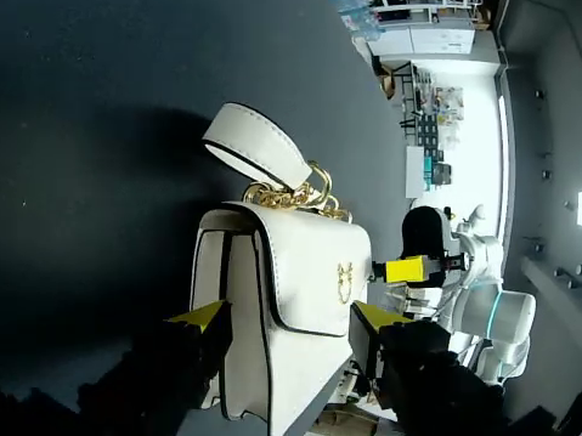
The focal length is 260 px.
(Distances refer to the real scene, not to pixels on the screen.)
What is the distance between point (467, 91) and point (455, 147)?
3.827ft

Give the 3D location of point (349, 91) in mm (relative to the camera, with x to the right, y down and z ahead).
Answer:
(95, -205, 375)

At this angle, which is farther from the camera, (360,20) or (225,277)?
(360,20)

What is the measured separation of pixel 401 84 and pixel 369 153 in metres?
4.727

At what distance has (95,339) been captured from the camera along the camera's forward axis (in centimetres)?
8.5

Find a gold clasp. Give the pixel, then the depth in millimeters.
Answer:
[346,281], 204 millimeters

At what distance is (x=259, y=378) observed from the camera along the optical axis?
10.9cm

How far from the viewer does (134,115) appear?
0.324 feet

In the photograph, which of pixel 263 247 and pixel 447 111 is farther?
pixel 447 111

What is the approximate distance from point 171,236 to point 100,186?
0.049m

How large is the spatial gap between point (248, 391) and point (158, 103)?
0.154 meters

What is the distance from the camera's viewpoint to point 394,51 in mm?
3582

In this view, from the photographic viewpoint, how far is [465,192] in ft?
12.132

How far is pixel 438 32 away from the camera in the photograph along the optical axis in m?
2.739

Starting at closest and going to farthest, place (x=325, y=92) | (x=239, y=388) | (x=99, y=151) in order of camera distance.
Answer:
1. (x=99, y=151)
2. (x=239, y=388)
3. (x=325, y=92)

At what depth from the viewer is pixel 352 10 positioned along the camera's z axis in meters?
2.281

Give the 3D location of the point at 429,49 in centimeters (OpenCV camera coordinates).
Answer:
(239.5, -289.8, 324.7)

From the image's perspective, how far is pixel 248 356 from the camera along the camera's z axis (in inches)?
4.39
